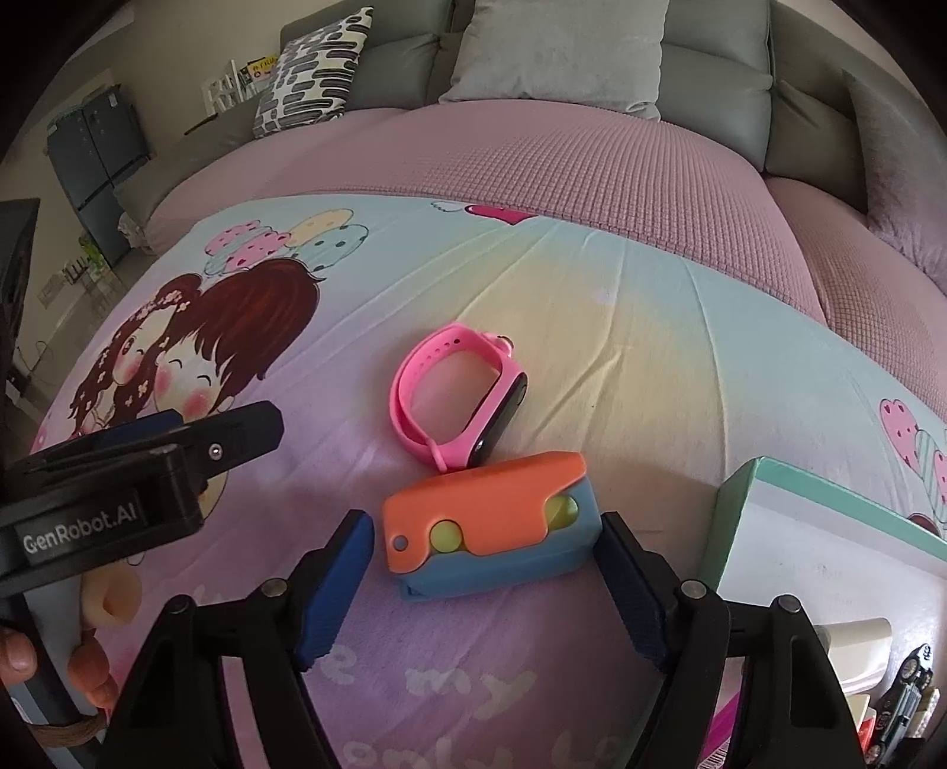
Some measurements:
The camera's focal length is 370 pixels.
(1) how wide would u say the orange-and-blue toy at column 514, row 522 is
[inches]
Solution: 1.6 inches, roughly.
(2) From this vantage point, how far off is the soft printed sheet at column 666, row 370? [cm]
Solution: 14.9 centimeters or so.
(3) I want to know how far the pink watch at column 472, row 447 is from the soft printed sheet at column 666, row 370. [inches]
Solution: Just about 3.8 inches.
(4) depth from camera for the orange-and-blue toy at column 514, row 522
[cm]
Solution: Around 10.8 centimeters.
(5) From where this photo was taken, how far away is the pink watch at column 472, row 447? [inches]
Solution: Its depth is about 4.9 inches.
